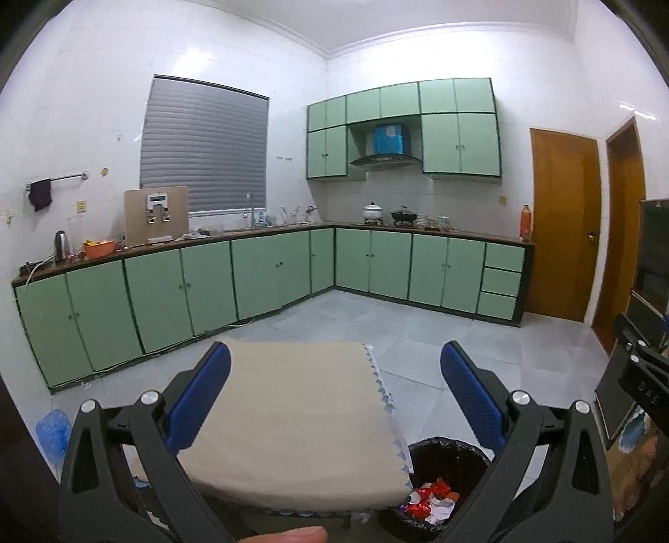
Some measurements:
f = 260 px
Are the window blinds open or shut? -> The window blinds are shut.
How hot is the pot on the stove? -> Can't tell from the photo.
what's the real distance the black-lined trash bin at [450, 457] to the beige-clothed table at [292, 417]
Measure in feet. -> Close to 1.7 feet.
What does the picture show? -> A wide-angle view of a white-tiled kitchen with green cabinets and a covered table, seen past a gripper's two fingers.
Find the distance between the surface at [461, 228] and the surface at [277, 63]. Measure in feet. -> My estimate is 10.0 feet.
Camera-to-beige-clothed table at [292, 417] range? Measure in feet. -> It's about 1.7 feet away.
